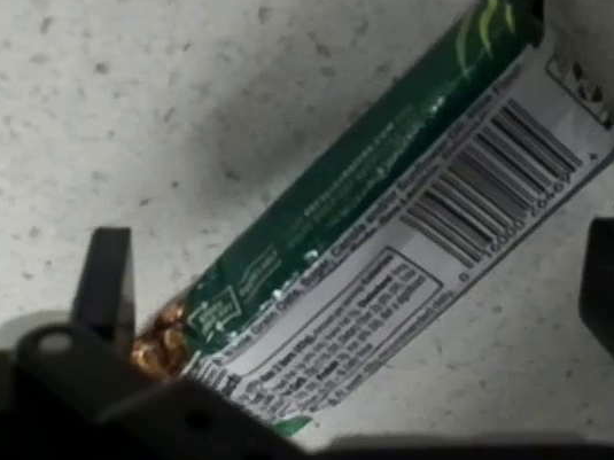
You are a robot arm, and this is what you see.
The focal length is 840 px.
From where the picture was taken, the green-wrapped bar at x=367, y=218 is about 0.172m away.
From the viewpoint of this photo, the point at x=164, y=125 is 0.173m away.
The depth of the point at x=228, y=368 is 0.188m.
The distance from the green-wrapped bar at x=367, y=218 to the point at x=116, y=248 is 0.053m.
